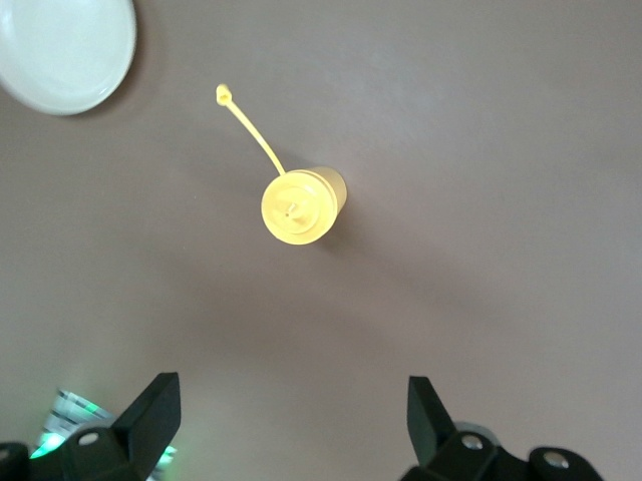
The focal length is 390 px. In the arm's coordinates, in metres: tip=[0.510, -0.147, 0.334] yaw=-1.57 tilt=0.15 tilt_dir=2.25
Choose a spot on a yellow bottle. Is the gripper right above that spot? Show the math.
Yellow bottle: at (301, 205)
Where the gripper would land: (343, 234)
Error right in the picture ≈ -0.024 m
Error up in the picture ≈ 0.056 m
Picture right, in the arm's axes = (cos(yaw), sin(yaw)) = (cos(-1.57), sin(-1.57)) = (0.001, -1.000)
Picture up, in the arm's axes = (-sin(yaw), cos(yaw)) = (1.000, 0.001)
Move = error right × picture right + error up × picture up = -0.024 × (0.001, -1.000) + 0.056 × (1.000, 0.001) = (0.056, 0.024) m
Goal = tip + move = (0.510, -0.147) + (0.056, 0.024) = (0.566, -0.123) m
Distance to move = √(0.056² + 0.024²) = 0.061 m
Lined up (within 0.02 m)? 0.061 ≥ 0.02, so no
